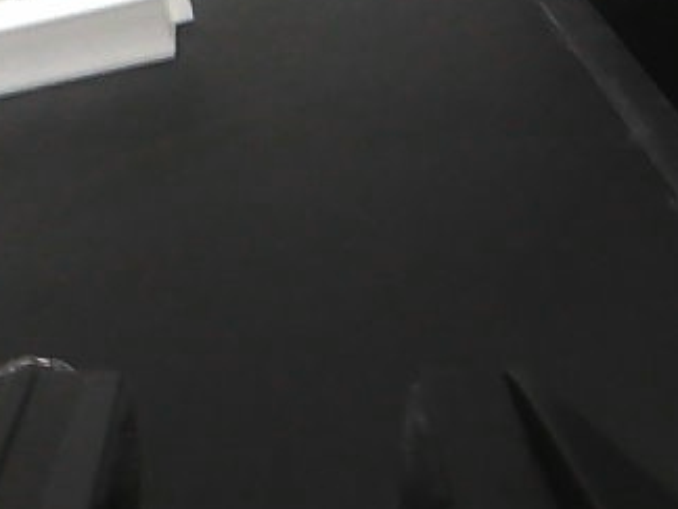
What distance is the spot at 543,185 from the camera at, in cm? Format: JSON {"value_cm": 47.4}
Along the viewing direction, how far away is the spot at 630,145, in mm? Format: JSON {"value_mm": 485}
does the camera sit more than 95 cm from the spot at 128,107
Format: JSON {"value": false}
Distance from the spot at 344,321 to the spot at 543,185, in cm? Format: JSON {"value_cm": 11.7}
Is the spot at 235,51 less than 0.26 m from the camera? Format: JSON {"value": false}
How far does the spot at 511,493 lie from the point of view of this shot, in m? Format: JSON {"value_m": 0.096}
